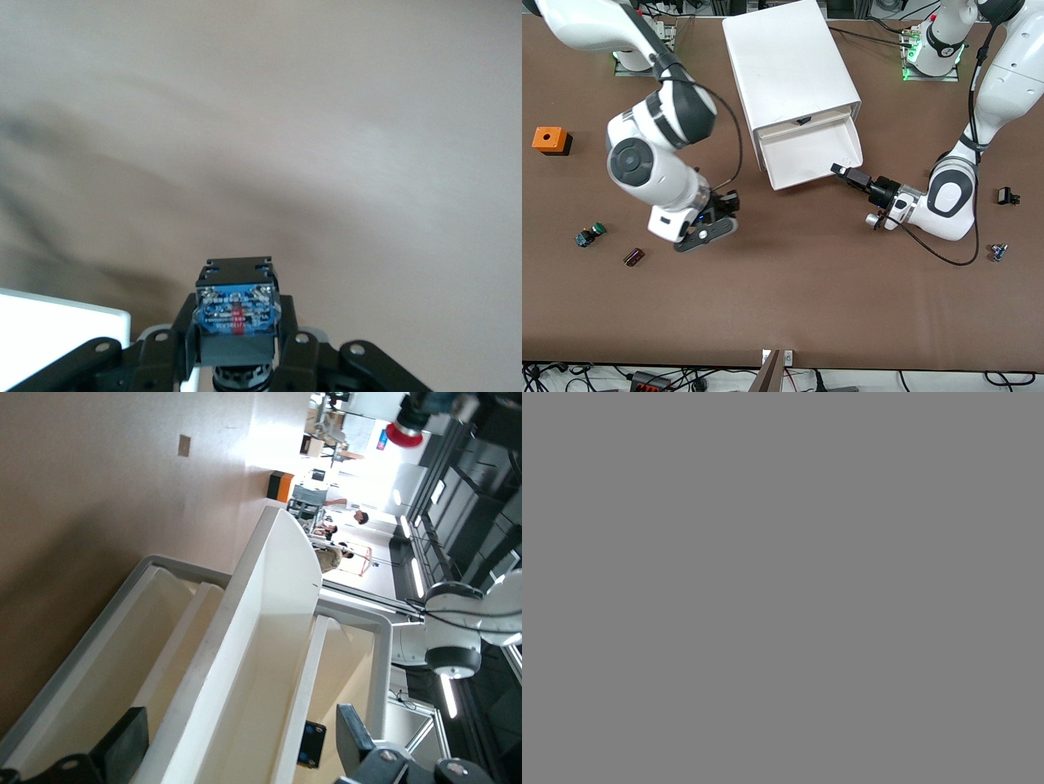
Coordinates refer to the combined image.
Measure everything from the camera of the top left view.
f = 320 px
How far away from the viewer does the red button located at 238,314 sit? ~5.1 inches.
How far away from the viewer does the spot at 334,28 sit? ~14.0 inches.
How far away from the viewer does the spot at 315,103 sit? ~14.4 inches.
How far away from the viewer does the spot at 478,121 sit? ~13.1 inches.
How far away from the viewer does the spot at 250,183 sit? ~15.4 inches.
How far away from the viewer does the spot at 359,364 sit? ~4.0 inches.
